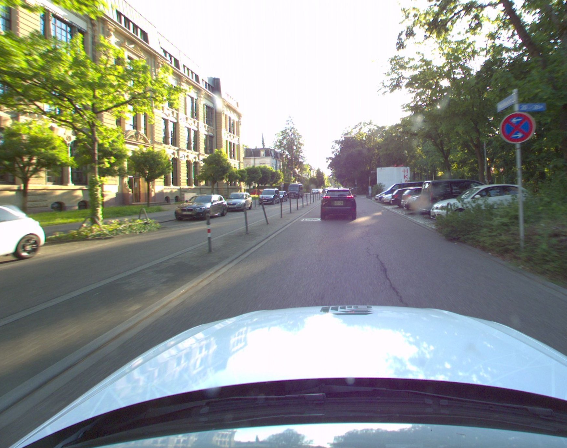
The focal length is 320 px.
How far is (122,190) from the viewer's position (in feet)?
106

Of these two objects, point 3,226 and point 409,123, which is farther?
point 409,123

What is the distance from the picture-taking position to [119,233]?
1328cm

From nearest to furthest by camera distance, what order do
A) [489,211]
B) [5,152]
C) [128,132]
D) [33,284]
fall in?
[33,284] → [489,211] → [5,152] → [128,132]

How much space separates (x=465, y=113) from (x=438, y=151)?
9.50 metres

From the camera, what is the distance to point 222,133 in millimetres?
53879

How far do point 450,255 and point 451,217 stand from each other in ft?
6.90

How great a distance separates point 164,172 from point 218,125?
96.3 feet

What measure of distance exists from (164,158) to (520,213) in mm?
25926

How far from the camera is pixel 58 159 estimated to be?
17701mm

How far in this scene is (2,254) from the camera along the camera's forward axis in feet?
29.0

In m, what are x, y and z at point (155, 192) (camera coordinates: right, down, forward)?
(-13.34, -3.55, 37.05)

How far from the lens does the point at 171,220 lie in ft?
63.4

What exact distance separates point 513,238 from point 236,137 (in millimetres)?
58652

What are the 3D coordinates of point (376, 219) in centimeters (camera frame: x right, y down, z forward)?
(450, -18, 1455)

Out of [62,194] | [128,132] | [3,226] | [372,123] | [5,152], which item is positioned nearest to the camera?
[3,226]

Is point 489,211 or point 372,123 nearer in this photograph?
point 489,211

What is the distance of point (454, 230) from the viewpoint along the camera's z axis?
858 centimetres

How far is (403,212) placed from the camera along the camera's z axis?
17.6 meters

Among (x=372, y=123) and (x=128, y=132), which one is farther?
(x=372, y=123)

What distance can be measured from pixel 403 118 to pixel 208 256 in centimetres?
1668

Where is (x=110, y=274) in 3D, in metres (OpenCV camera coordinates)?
(-3.21, 0.90, 6.98)

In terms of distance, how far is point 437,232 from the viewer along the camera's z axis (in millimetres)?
9866
